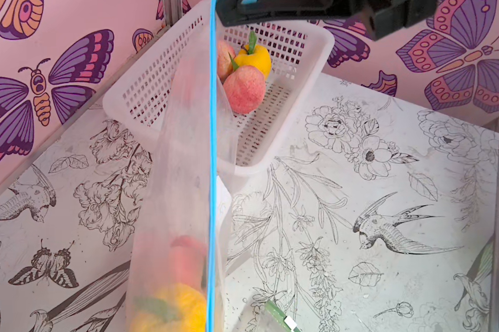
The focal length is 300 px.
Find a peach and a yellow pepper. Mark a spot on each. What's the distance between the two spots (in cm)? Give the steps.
Peach: pixel (245, 81), depth: about 50.0 cm
Yellow pepper: pixel (255, 55), depth: about 54.1 cm
Offset in the image plane: about 6.5 cm
Depth offset = 54.1 - 50.0 = 4.1 cm
Total distance = sqrt(offset in the image plane^2 + depth offset^2) = sqrt(6.5^2 + 4.1^2) = 7.7 cm
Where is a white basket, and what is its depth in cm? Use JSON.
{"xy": [299, 42], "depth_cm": 55.2}
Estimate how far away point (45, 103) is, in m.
0.531
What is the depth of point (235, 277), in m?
0.413
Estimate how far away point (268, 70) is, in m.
0.558
